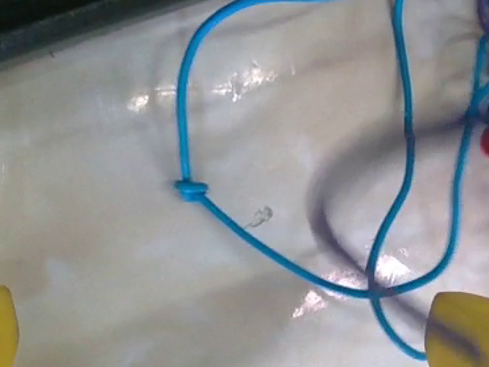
After a 1 cm push forward along its pointing axis, is the end effector still shy of the small knot located at (193,190)? Return a boolean.
Answer: True
